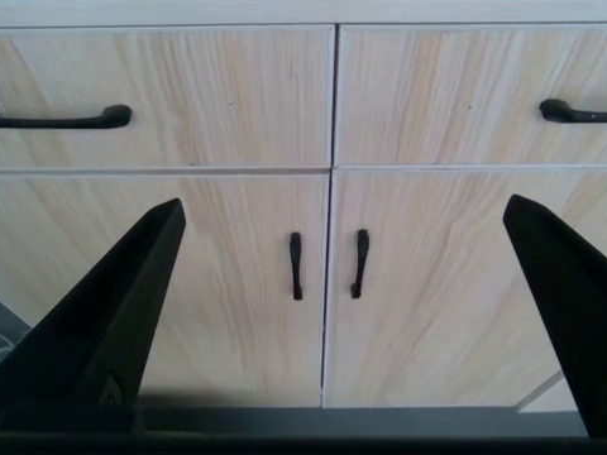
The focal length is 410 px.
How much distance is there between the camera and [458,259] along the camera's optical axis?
1.708 feet

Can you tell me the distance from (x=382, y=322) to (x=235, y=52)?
1.612 feet

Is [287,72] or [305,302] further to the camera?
[305,302]

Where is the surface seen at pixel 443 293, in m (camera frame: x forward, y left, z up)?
(0.590, -0.198, -0.095)

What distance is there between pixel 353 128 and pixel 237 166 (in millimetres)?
115

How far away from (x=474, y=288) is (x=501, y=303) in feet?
0.228

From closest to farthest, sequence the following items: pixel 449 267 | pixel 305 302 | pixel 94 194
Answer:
1. pixel 94 194
2. pixel 449 267
3. pixel 305 302

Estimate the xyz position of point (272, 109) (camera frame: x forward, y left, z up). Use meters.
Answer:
(0.342, 0.025, 0.096)

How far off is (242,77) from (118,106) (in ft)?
0.337

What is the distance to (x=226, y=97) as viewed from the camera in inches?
13.00

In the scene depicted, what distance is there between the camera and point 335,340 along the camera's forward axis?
2.332 ft

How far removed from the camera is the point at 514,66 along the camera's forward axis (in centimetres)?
31.6

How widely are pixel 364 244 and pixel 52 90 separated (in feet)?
1.086

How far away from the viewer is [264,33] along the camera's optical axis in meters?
0.286

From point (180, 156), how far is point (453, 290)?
0.409 metres

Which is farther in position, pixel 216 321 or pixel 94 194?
pixel 216 321

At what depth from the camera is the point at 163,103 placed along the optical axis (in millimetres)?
334

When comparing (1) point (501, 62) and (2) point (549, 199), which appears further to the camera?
(2) point (549, 199)

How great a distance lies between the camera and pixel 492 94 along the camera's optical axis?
0.338m

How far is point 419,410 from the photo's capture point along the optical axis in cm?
98.1

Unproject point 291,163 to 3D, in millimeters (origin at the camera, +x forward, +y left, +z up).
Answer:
(397, 12, 60)

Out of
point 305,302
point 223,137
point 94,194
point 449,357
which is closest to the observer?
point 223,137

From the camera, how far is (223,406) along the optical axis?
0.982 m
